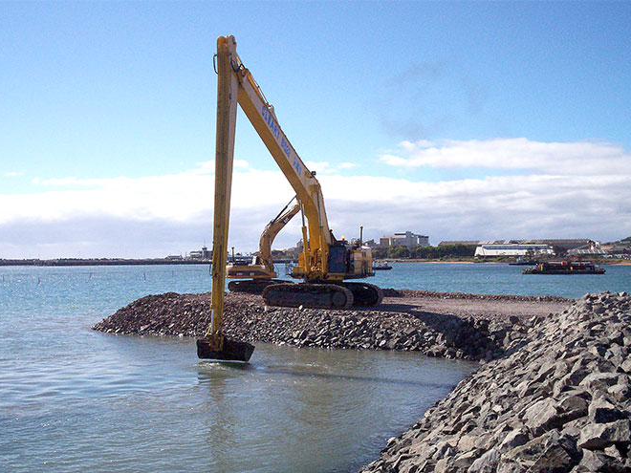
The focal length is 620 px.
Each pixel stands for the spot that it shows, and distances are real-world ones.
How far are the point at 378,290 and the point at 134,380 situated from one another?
11.0 metres

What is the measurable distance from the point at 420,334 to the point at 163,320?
32.6 ft

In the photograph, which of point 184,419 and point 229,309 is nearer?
point 184,419

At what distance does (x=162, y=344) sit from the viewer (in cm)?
1995

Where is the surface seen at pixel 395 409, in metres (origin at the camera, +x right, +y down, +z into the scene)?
(1.48, 3.21, 11.61)

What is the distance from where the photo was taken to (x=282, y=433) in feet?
33.3

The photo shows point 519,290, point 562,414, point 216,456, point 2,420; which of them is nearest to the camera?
point 562,414

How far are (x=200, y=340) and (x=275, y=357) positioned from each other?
280cm

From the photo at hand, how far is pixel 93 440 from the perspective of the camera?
32.0ft

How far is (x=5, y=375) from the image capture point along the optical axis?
49.0 feet

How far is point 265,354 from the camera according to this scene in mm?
17521

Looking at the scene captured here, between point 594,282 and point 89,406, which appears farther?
point 594,282

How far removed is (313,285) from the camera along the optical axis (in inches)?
880

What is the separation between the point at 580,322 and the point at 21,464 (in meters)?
9.87

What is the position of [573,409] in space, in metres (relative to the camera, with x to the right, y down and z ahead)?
(2.57, 1.73, 6.29)

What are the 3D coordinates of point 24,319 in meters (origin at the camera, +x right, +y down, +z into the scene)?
(-13.50, 3.86, 28.67)

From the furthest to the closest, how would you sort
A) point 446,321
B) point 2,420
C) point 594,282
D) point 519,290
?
point 594,282 → point 519,290 → point 446,321 → point 2,420

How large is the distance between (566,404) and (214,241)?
9277 mm

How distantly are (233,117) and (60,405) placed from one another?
7461 mm

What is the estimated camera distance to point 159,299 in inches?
996

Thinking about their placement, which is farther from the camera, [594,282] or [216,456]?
[594,282]

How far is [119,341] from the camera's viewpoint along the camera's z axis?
68.6 ft

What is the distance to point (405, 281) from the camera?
6478 cm
